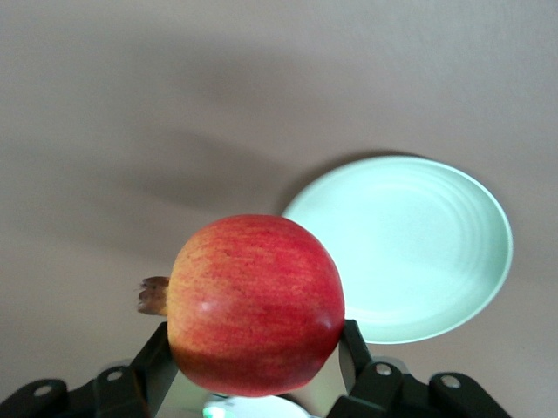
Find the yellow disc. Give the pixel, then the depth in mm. Yellow disc not visible.
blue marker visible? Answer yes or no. No.
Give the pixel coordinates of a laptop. Can't see any laptop.
